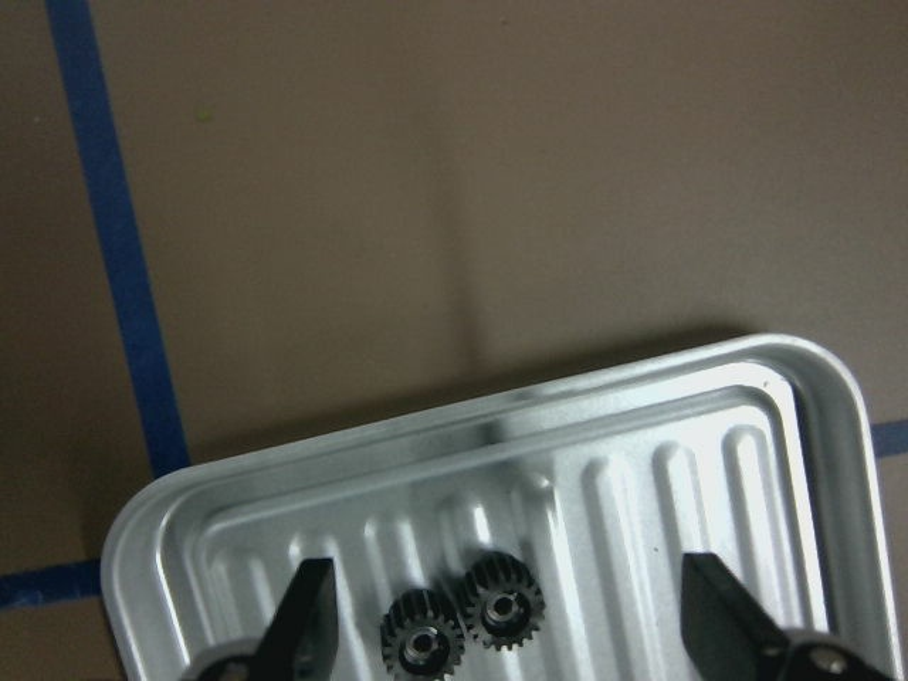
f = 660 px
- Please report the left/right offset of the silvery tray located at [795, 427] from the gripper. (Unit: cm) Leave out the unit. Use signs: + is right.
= 8.2
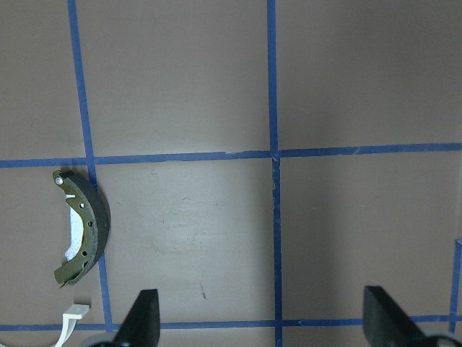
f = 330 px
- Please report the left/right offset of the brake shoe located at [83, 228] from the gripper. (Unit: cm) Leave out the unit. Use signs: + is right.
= -20.7
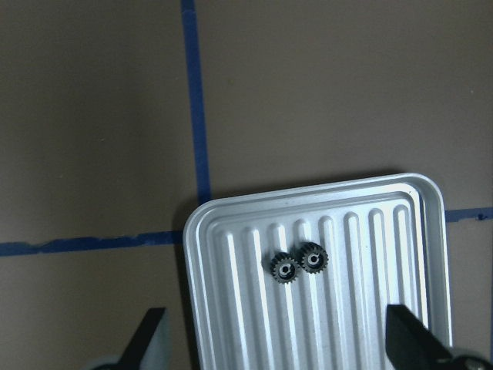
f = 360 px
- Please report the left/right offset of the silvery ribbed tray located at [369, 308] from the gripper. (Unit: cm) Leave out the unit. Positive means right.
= 8.6
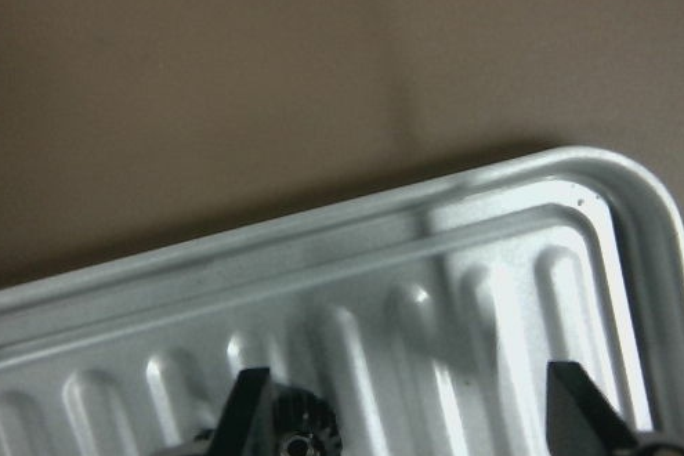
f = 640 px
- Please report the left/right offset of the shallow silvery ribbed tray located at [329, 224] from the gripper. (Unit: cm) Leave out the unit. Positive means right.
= -1.9
